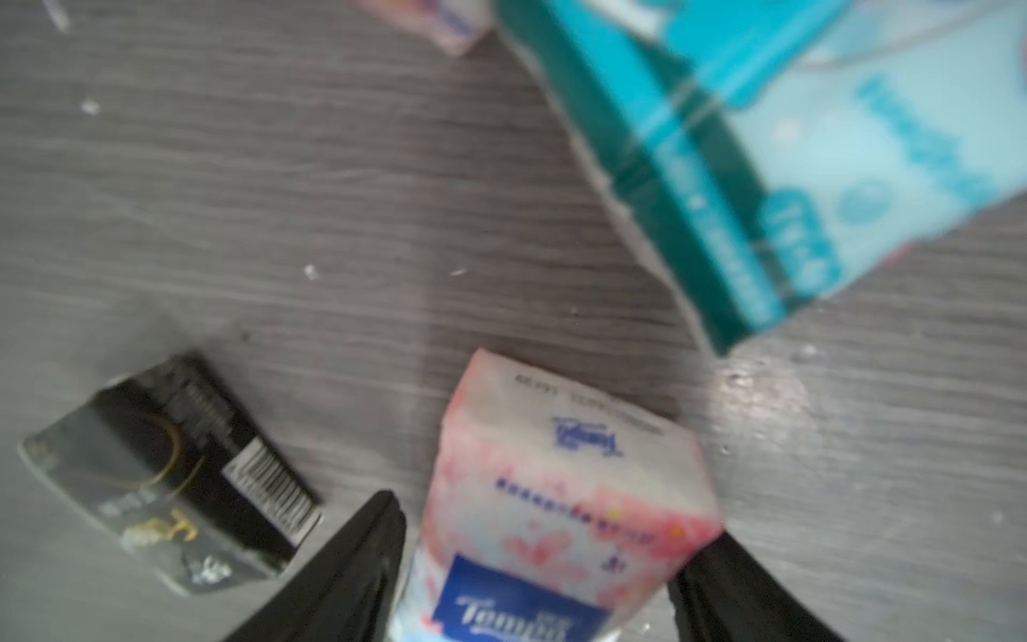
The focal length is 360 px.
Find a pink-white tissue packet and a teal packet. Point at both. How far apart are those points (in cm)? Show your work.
Pink-white tissue packet: at (572, 509), depth ≈ 6.0 cm
Teal packet: at (765, 188), depth ≈ 4.0 cm
Difference across the image ≈ 4.8 cm
Depth difference = 6.0 - 4.0 = 2.0 cm
Distance = sqrt(difference across the image^2 + depth difference^2) = sqrt(4.8^2 + 2.0^2) = 5.2 cm
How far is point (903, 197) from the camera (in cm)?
3.8
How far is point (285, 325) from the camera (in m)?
0.091
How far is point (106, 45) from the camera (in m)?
0.072
